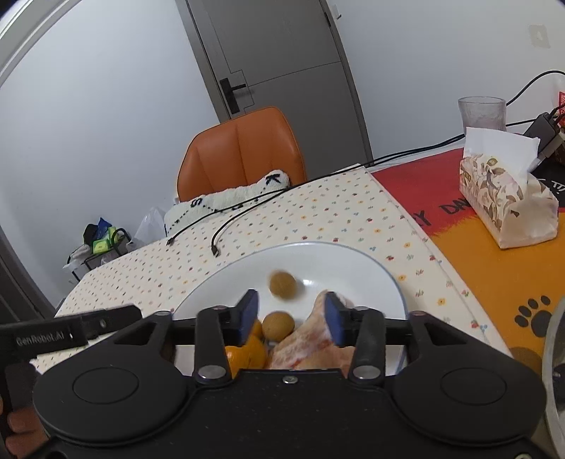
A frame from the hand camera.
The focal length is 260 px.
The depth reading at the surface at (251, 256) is 27.9 cm.
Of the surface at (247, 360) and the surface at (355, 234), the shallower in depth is the surface at (247, 360).
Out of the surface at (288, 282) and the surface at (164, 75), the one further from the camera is the surface at (164, 75).
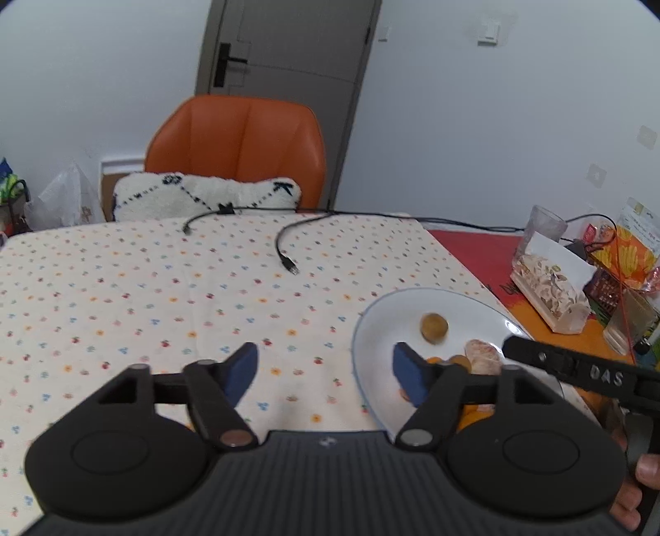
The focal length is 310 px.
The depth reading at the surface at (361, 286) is 35.4 cm.
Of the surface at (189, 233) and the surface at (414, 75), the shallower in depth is the surface at (189, 233).
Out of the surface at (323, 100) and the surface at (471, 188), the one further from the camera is the surface at (323, 100).
